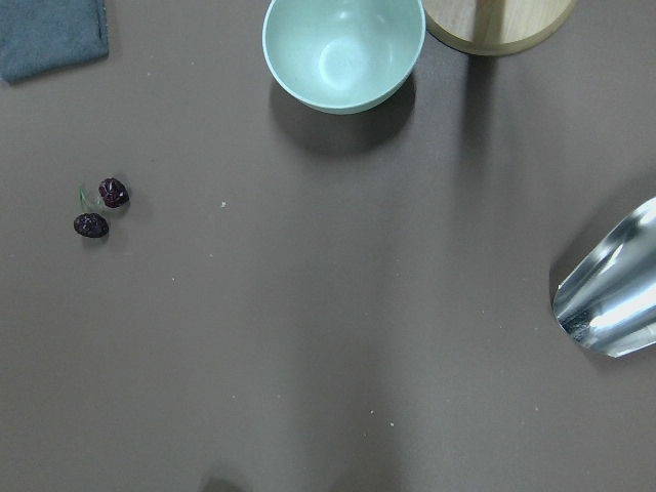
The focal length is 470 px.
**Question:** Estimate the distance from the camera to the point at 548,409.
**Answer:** Around 382 millimeters

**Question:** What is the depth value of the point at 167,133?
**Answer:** Around 461 millimeters

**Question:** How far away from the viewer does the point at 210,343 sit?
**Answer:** Around 430 millimeters

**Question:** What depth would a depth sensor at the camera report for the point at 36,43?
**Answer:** Around 483 millimeters

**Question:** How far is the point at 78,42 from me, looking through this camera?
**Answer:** Around 477 millimeters

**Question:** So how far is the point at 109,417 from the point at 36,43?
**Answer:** Around 381 millimeters

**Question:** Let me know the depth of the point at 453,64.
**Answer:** Around 426 millimeters

